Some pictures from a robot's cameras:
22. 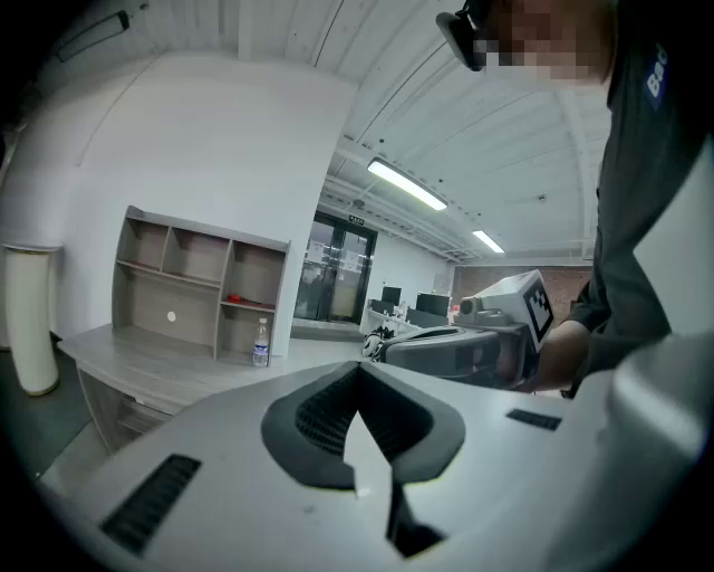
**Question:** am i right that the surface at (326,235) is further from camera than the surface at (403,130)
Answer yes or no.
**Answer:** yes

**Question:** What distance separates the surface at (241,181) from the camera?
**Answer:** around 0.68 m

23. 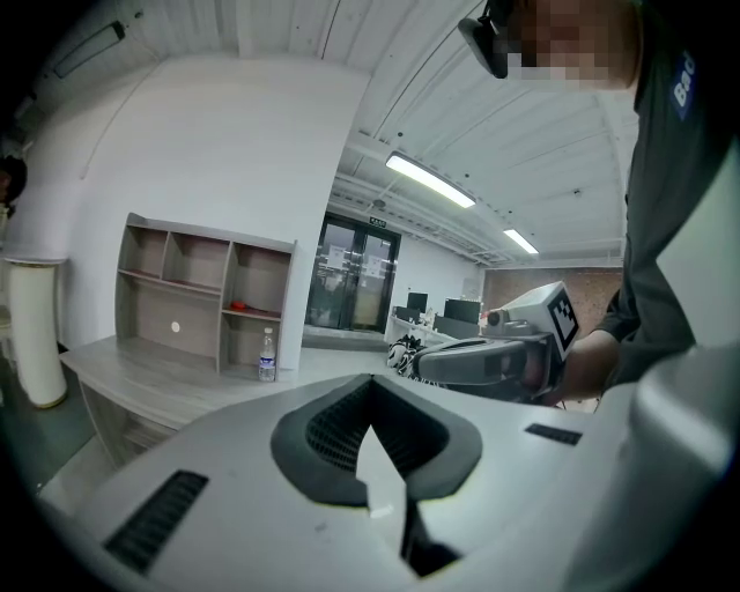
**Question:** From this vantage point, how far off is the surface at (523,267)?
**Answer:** around 3.87 m

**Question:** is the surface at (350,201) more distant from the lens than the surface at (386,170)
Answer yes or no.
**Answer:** yes

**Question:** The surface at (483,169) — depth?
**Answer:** around 1.73 m

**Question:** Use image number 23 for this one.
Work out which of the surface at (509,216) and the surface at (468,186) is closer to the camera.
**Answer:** the surface at (468,186)

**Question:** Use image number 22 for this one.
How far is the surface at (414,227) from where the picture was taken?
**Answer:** around 3.97 m

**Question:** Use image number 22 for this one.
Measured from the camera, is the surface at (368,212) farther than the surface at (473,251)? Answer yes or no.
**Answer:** no

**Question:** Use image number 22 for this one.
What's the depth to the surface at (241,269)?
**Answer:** around 0.71 m

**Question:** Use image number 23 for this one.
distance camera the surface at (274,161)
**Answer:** around 0.68 m

